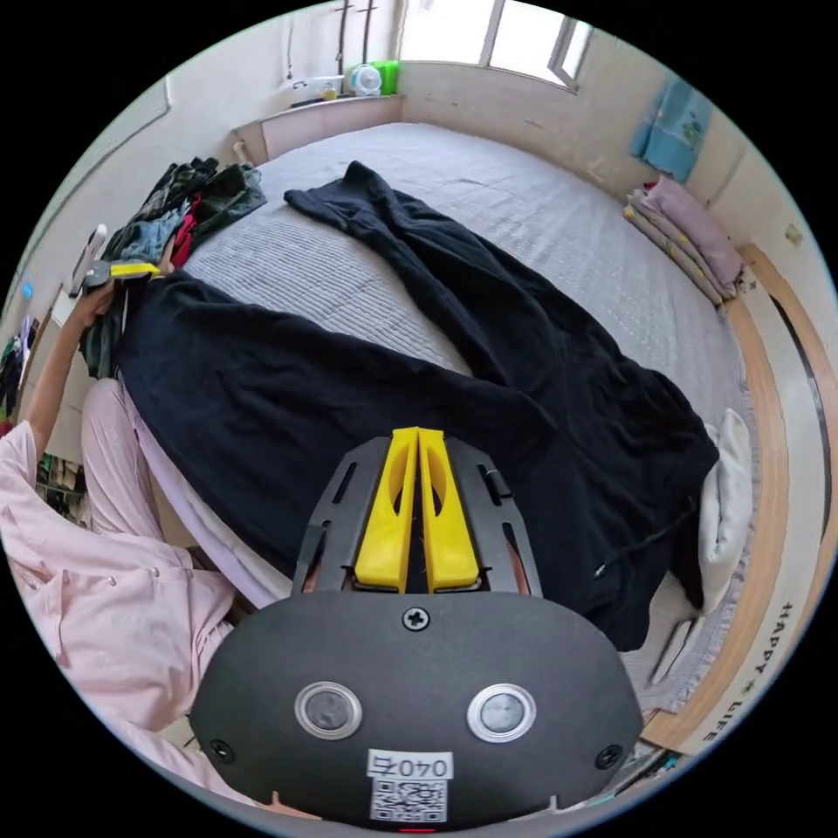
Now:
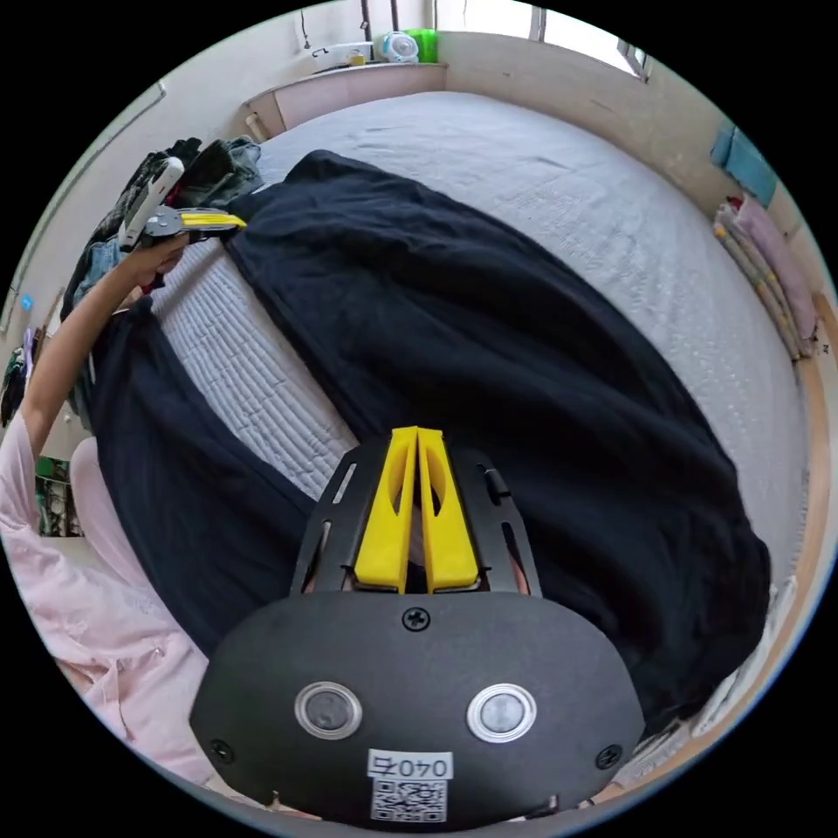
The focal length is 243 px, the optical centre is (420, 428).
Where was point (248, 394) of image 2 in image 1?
[280, 302]
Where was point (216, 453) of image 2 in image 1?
[267, 315]
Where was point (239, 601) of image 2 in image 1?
[257, 411]
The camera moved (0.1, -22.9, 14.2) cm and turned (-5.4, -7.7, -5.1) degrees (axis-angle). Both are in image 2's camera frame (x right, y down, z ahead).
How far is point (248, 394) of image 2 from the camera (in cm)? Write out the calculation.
In image 1: (280, 302)
Lens distortion: too large to triangulate
Depth ≈ 20.4 cm
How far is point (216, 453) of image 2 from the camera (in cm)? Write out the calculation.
In image 1: (267, 315)
Lens distortion: too large to triangulate
Depth ≈ 15.7 cm
